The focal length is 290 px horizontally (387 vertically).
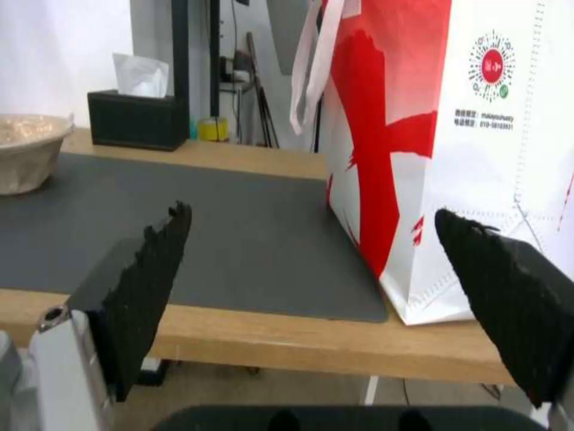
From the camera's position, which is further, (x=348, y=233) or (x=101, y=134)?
(x=101, y=134)

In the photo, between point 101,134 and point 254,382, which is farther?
point 254,382

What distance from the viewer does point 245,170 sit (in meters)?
0.662

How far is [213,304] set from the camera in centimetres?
30.0

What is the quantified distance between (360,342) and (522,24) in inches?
10.17

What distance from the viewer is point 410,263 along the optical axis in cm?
28.3

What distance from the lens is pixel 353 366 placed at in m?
0.274

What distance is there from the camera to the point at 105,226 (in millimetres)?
405

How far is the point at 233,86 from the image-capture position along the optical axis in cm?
189.6

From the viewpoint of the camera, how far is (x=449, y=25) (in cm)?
23.9

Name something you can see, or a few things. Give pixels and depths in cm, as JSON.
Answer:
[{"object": "bag", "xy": [455, 150], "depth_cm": 25.9}]

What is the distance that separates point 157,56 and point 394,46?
89.3 centimetres

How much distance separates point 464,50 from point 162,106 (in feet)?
2.130

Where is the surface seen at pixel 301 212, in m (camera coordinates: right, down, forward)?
(0.027, -0.005, 0.501)

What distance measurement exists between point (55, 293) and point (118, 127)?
0.503 m

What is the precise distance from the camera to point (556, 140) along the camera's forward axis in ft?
0.870

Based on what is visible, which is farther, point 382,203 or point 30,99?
point 30,99

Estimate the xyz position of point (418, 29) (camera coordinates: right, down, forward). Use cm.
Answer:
(11.8, -12.5, 25.2)
